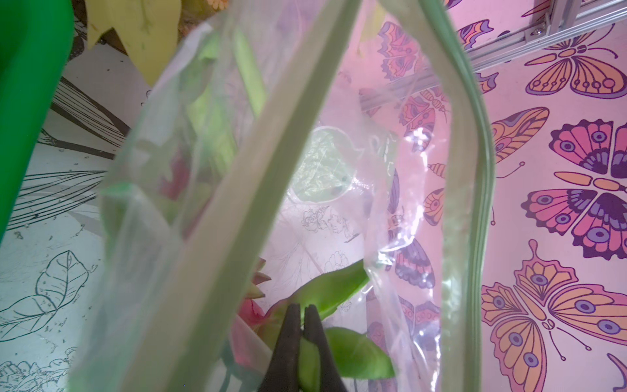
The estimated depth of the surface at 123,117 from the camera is 221 mm.
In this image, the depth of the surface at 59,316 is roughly 178 mm.
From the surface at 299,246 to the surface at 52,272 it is 298 mm.
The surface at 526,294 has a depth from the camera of 415 mm.
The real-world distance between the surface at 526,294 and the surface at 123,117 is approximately 682 mm.
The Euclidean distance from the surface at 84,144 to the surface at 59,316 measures 136 mm.
